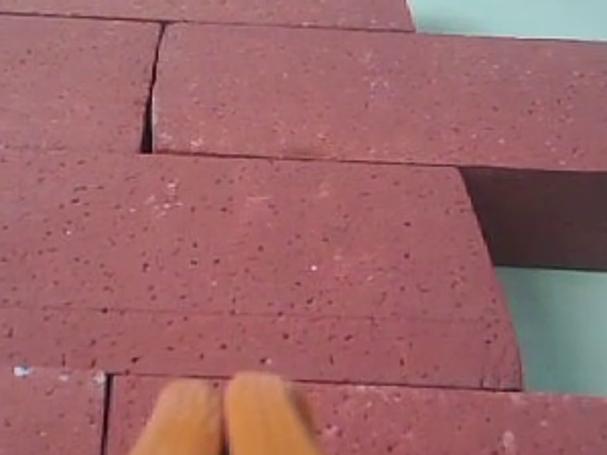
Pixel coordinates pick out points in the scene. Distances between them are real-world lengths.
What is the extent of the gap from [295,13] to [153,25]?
0.072 m

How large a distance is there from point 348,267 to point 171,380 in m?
0.079

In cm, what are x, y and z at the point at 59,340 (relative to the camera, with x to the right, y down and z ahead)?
(-7.4, 3.4, 30.0)

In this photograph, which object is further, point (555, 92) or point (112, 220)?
point (555, 92)

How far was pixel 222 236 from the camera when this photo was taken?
348 millimetres

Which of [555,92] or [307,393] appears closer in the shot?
[307,393]

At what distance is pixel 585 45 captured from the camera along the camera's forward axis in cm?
49.2

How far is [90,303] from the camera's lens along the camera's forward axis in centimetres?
31.4

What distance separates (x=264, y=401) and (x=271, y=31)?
1.270 ft

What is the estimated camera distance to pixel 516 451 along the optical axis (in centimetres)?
28.2

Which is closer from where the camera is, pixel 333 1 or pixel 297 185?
pixel 297 185

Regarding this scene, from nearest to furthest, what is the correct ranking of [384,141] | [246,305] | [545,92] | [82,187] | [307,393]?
[307,393] < [246,305] < [82,187] < [384,141] < [545,92]

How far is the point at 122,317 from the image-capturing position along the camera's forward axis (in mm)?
311

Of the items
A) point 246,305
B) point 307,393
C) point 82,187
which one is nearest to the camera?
point 307,393

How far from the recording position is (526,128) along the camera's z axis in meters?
0.423

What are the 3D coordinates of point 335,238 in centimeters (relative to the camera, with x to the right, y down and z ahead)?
(1.1, 0.4, 35.2)

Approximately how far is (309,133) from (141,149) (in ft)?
0.227

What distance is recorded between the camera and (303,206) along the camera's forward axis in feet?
1.201

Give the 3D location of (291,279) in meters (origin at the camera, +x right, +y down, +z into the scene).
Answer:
(-0.004, 0.017, 0.333)

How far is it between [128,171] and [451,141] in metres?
0.132

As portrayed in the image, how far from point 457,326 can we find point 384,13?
23.0cm

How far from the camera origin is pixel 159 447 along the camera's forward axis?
9.6cm

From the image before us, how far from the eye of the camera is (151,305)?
1.037 feet
